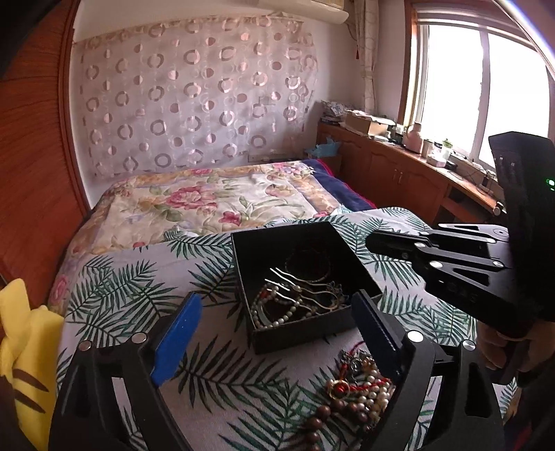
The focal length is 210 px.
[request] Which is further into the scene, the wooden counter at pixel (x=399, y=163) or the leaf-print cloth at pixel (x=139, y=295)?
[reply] the wooden counter
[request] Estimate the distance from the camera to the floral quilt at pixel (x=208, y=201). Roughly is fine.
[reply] 97 cm
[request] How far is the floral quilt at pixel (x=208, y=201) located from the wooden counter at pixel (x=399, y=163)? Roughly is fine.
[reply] 128 cm
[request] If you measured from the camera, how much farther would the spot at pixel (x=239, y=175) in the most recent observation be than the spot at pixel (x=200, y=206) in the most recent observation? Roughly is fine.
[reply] 32 cm
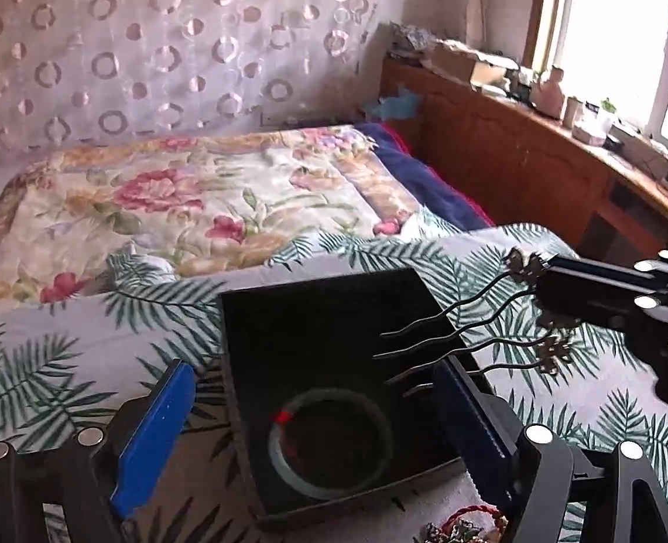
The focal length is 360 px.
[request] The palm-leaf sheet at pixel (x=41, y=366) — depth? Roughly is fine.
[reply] 19 cm
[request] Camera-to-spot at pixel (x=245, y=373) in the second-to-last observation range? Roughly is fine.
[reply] 17 cm
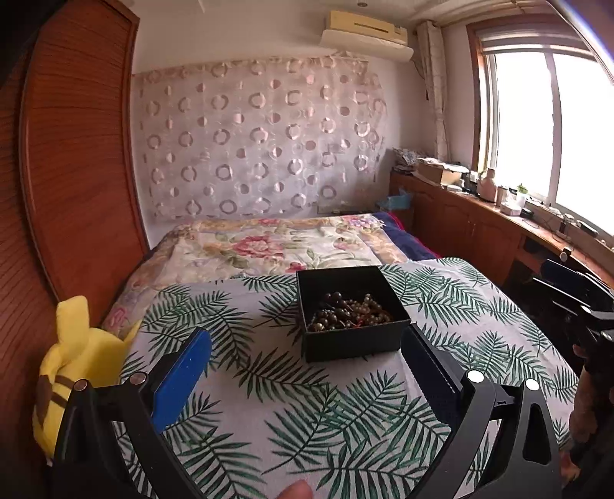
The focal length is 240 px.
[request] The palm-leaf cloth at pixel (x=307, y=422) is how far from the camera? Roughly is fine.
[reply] 20 cm
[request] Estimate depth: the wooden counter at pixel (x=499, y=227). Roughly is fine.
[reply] 105 cm
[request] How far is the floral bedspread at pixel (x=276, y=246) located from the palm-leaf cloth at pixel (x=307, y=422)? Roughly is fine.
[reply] 103 cm
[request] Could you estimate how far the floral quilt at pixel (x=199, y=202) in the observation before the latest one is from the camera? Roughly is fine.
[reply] 88 cm
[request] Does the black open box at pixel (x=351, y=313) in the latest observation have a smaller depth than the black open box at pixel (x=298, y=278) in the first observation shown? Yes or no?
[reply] no
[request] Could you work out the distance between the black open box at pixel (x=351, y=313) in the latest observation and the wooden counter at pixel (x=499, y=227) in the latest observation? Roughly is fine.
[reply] 134 cm
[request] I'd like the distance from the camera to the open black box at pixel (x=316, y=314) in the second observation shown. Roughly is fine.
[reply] 22 cm
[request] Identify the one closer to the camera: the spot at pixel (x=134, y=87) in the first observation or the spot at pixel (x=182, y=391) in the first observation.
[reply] the spot at pixel (x=182, y=391) in the first observation
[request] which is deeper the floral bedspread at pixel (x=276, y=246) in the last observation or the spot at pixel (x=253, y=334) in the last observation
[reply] the floral bedspread at pixel (x=276, y=246) in the last observation
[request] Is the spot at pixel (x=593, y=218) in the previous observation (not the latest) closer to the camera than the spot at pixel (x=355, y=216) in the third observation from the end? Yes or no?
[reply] no
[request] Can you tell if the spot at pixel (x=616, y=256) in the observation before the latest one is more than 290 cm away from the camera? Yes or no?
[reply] no
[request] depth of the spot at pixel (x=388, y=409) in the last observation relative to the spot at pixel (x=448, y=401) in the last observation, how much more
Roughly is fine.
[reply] 15 cm
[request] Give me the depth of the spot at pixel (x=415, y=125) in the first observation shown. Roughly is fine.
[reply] 121 cm
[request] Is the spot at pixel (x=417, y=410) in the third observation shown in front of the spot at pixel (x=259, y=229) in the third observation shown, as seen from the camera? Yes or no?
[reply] yes
